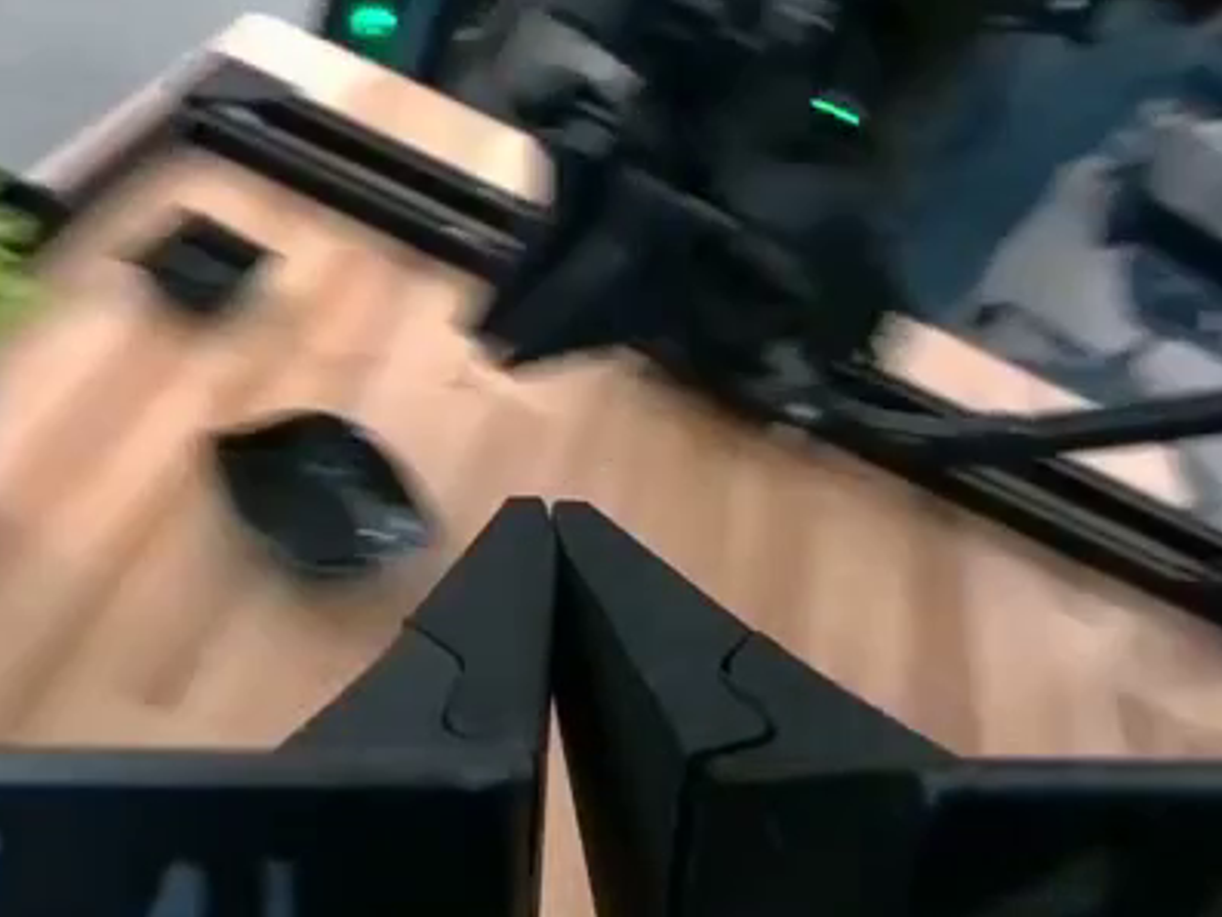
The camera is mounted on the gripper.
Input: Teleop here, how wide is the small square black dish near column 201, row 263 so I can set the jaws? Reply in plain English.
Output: The width across the small square black dish near column 201, row 263 works out to 53 millimetres.
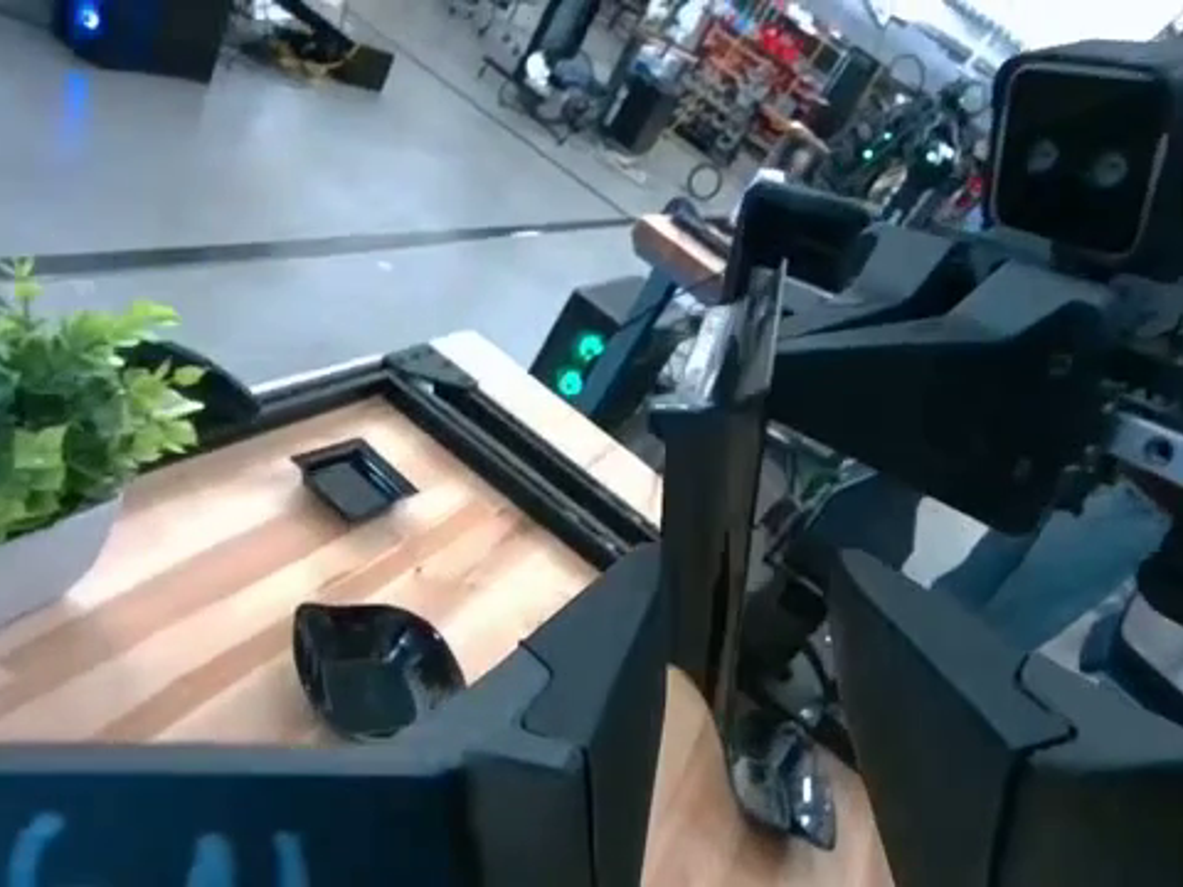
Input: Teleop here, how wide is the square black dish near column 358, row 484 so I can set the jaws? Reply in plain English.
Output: The width across the square black dish near column 358, row 484 works out to 60 millimetres.
